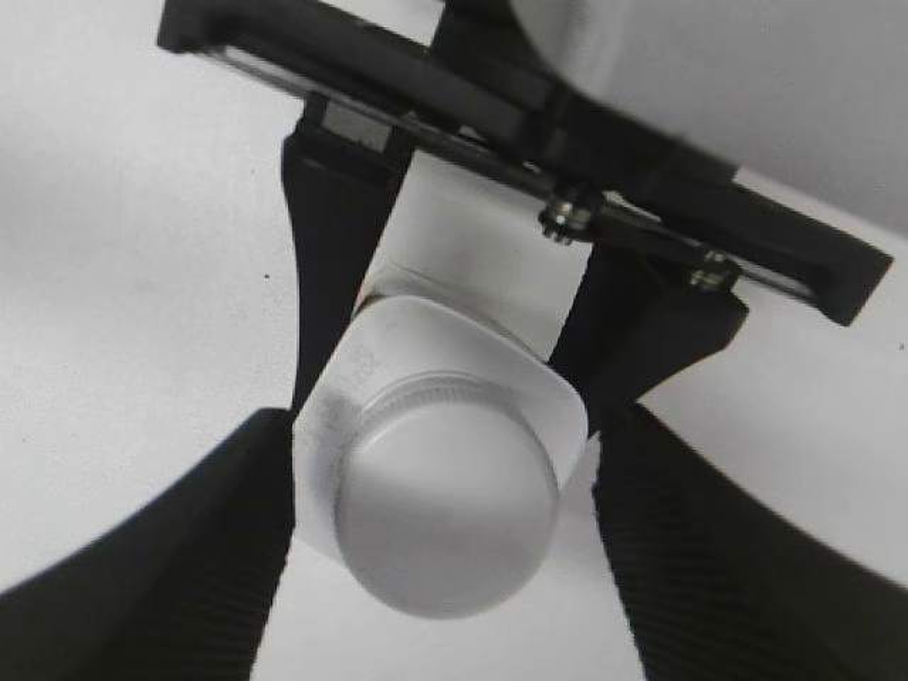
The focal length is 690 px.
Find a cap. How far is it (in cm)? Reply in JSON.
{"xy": [447, 495], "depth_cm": 10.8}
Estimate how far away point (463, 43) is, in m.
0.111
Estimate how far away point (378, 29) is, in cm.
11.7
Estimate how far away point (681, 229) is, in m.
0.136
